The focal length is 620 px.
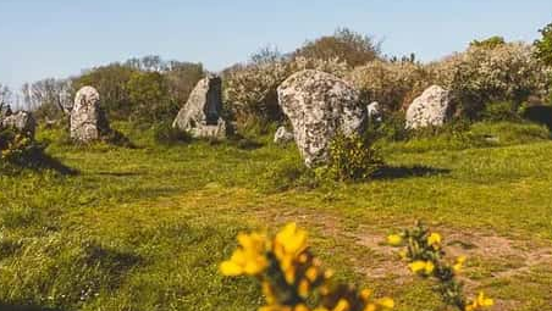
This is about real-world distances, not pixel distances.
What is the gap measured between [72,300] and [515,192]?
30.2 feet

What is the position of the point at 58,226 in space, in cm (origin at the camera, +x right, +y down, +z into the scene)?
(-347, 113, 981)

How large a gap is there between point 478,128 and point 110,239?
1825 centimetres

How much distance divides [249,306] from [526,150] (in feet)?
47.9

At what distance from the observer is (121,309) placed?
21.2ft

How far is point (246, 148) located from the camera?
23.8 metres

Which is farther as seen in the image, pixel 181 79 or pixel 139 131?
pixel 181 79

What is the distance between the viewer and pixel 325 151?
14.3 meters

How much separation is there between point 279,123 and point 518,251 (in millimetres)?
19714

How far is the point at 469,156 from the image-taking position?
1791cm

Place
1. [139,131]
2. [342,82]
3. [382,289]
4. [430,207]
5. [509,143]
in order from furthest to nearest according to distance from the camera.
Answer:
1. [139,131]
2. [509,143]
3. [342,82]
4. [430,207]
5. [382,289]

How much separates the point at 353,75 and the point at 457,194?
2169 cm

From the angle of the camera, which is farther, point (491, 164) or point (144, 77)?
point (144, 77)

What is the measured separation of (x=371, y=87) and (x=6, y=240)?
26.1m

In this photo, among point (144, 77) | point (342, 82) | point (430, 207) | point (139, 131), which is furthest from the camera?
point (144, 77)

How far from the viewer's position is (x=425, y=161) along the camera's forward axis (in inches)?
678

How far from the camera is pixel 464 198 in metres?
11.9

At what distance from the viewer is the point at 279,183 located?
13803 millimetres

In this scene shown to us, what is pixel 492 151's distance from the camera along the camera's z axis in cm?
1901

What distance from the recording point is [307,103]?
14.5 metres

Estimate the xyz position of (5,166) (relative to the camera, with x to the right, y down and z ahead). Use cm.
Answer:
(-592, 24, 1348)

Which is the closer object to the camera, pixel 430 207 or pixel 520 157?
pixel 430 207

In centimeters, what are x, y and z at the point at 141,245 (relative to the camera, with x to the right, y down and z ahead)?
(-193, 129, 884)
